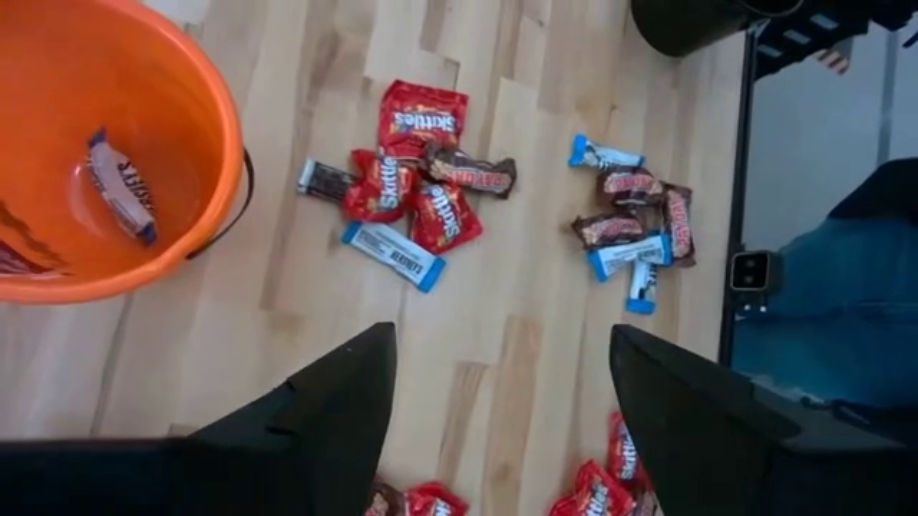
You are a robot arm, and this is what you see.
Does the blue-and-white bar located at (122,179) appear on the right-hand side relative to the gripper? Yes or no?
No.
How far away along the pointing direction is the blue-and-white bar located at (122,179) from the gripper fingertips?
9.4 inches.
